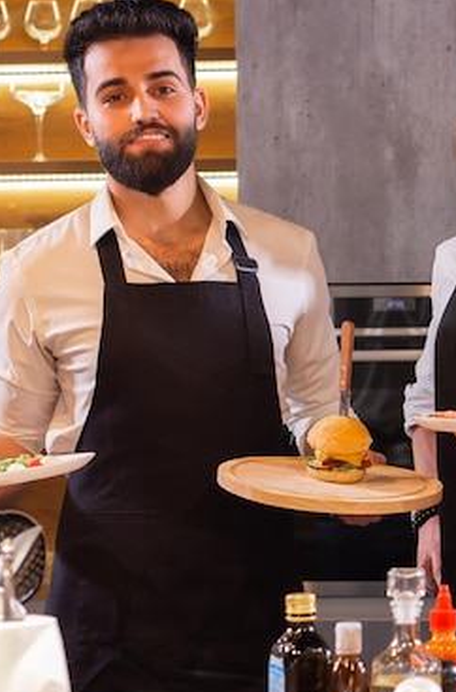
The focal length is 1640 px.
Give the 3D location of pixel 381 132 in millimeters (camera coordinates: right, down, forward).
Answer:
(393, -545, 4191)

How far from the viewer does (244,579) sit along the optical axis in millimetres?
2717

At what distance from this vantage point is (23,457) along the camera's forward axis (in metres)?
2.60

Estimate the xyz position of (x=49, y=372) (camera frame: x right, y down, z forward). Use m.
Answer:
(-0.31, 0.05, 2.86)

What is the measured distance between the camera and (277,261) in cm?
295

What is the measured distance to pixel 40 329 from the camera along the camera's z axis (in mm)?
2833

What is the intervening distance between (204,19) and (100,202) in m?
1.73

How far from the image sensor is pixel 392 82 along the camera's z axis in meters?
4.18

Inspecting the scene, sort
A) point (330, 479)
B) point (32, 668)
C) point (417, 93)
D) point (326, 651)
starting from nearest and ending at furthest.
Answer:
point (32, 668) → point (326, 651) → point (330, 479) → point (417, 93)

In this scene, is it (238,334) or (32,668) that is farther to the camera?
(238,334)

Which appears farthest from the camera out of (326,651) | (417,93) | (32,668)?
(417,93)

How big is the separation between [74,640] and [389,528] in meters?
1.61

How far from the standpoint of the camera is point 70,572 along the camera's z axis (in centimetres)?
274

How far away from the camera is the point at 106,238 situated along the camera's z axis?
2.87m

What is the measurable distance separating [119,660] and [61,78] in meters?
2.40

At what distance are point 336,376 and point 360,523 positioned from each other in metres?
0.44

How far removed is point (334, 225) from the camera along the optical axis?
4201 millimetres

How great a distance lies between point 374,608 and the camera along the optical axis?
13.4 ft

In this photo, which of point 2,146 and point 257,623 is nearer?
point 257,623

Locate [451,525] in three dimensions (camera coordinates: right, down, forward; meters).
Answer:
(0.40, 0.32, 2.94)

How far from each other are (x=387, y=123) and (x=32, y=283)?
160cm

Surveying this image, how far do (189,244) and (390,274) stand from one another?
139cm

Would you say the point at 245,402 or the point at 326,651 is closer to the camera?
the point at 326,651
